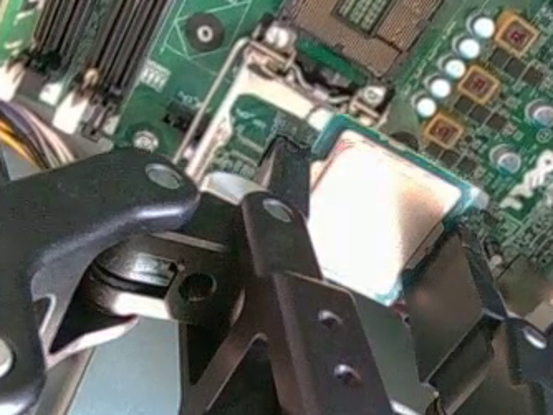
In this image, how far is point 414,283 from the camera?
15.2 centimetres

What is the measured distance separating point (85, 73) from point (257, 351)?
0.151 metres

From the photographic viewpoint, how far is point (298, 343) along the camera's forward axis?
0.080m

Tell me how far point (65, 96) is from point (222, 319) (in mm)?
127

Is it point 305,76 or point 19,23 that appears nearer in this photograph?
point 19,23

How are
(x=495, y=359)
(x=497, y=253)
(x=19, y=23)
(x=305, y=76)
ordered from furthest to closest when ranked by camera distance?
(x=497, y=253), (x=305, y=76), (x=19, y=23), (x=495, y=359)

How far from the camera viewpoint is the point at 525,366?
106 mm

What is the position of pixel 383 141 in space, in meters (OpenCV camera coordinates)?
(0.023, -0.014, 0.141)

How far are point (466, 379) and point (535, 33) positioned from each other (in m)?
0.123

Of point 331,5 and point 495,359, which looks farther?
point 331,5

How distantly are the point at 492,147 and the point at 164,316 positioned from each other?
0.504ft

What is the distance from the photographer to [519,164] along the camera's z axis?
0.717 feet

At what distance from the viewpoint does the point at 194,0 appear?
209 mm

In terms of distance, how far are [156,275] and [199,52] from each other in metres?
0.126

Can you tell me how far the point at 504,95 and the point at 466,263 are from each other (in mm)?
99

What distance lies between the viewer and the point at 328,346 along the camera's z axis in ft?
0.268

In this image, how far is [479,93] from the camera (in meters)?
0.208

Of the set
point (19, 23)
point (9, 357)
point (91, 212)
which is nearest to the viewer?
point (9, 357)

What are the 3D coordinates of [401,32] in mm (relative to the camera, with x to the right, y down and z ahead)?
(39, -54, 206)

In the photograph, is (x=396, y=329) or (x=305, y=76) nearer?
(x=305, y=76)

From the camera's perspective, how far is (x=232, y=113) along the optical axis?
225mm

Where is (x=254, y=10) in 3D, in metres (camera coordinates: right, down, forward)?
(-0.007, -0.061, 0.209)

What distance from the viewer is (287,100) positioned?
8.36 inches
